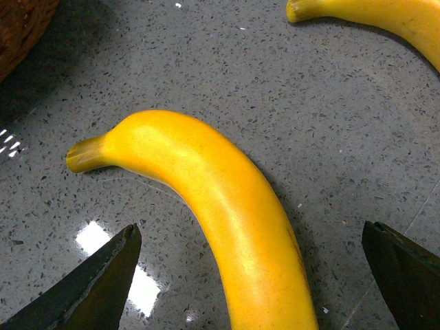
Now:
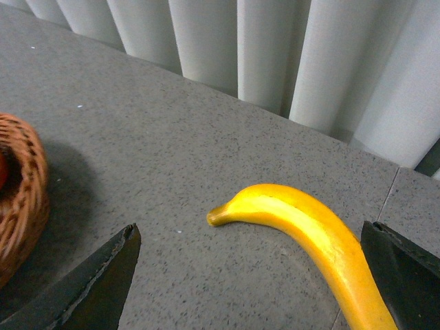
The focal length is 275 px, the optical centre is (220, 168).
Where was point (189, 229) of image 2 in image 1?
[257, 26]
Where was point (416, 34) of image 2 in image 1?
out of view
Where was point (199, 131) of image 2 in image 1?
out of view
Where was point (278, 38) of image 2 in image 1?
out of view
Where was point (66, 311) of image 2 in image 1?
on the gripper
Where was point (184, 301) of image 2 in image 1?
[253, 107]
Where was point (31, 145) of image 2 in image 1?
out of view
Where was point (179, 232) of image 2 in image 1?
[243, 29]
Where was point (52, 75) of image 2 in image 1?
out of view
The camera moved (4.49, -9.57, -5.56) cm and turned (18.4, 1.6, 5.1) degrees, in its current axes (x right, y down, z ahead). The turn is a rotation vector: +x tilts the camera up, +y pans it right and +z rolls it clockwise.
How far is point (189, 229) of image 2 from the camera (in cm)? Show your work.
Match in image 1: (257, 26)
Lens distortion: small
Without the rotation = (257, 26) rotated by (-18.4, -1.6, -5.1) degrees = (238, 123)
Disparity in y = 123 - 229 = -106 px
Pixels from centre = 123 - 168 = -45 px
Depth = (focal length * move down - pixels from centre * move ahead) / disparity = (275 * (-9.57) - (-45) * (-5.56)) / (-106) = (-2631.75 - 250.2) / (-106) = -2881.95 / (-106) = 27.2 cm
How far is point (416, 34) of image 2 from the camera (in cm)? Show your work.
Match in image 1: out of view, so can't triangulate
Depth by eye ≈ 23.4 cm
